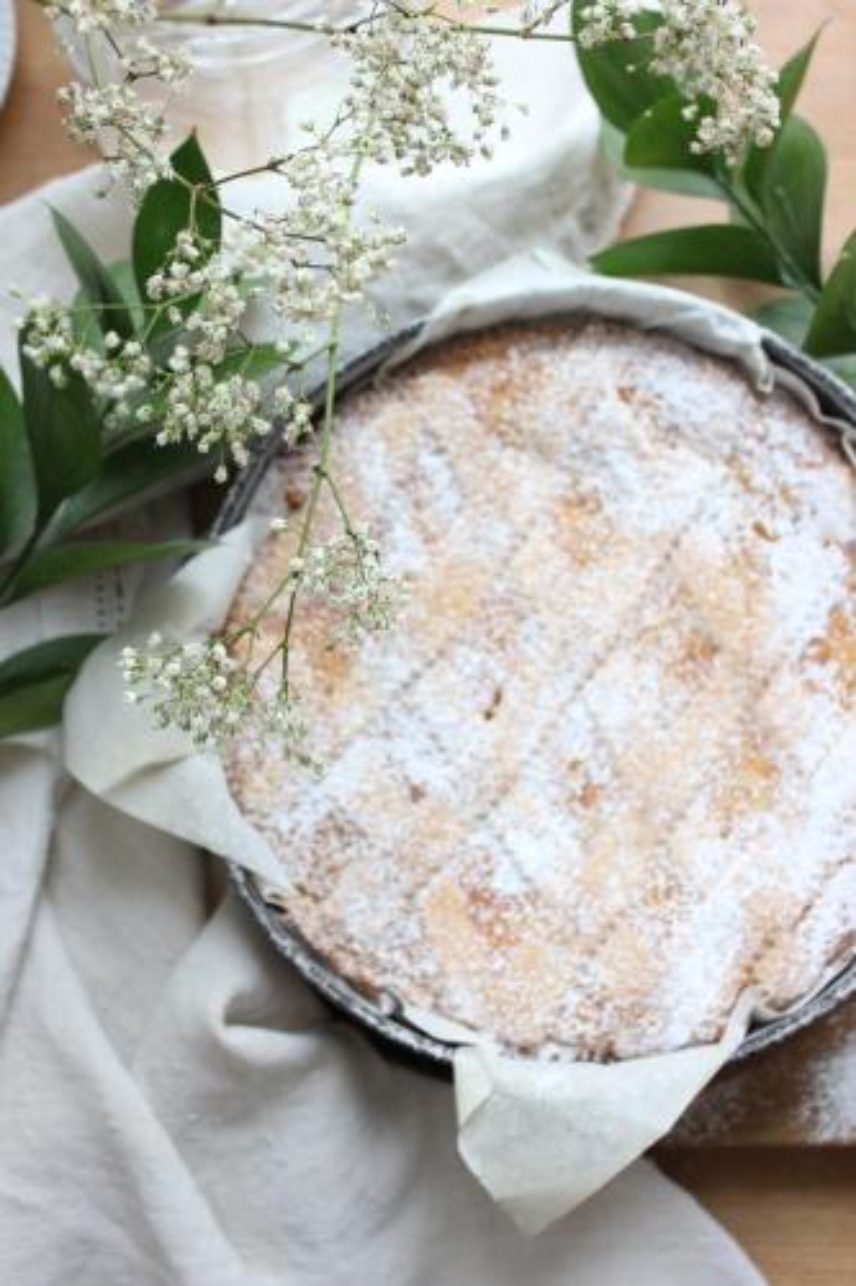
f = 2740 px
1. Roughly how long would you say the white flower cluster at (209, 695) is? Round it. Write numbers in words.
six centimetres
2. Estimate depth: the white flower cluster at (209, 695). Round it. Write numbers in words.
seventy-two centimetres
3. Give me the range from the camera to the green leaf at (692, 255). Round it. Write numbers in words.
ninety centimetres
